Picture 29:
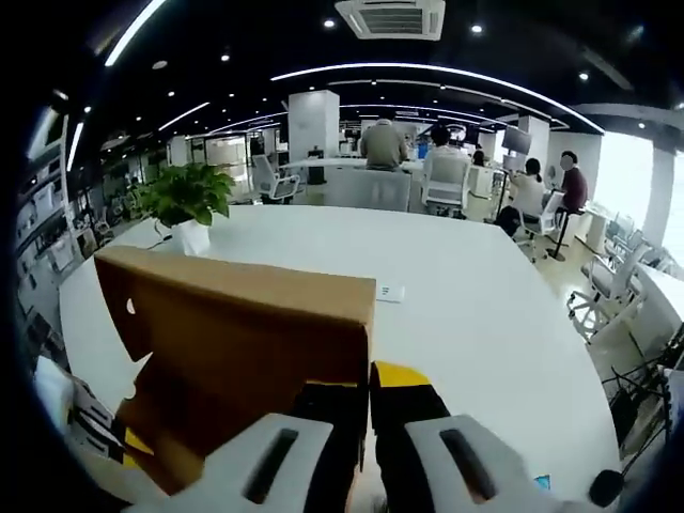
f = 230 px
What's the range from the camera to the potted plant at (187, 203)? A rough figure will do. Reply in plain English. I'd say 0.5 metres.
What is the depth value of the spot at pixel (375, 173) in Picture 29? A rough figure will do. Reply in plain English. 1.2 metres from the camera.
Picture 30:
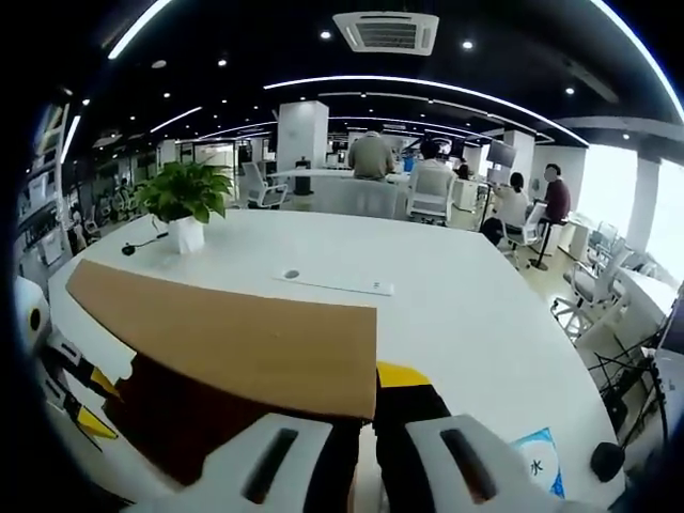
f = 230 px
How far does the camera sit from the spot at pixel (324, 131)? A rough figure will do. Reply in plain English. 5.1 metres, roughly.
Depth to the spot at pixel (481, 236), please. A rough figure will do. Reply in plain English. The spot at pixel (481, 236) sits about 1.0 metres away.
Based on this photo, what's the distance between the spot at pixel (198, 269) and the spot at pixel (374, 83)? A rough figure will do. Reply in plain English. It's about 4.9 metres.
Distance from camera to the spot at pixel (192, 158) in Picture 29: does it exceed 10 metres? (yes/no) no
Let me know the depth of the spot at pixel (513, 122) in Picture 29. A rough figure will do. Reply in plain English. Roughly 4.3 metres.
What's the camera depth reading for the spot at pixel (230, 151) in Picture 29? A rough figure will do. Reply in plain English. About 5.1 metres.
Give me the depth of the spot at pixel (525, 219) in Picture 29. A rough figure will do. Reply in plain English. 2.2 metres or so.
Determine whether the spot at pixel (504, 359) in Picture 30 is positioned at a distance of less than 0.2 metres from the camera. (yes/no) no
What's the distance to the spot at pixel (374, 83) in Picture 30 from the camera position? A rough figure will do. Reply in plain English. 3.6 metres.
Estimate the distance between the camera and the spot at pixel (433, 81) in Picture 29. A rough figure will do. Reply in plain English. 3.6 metres from the camera.
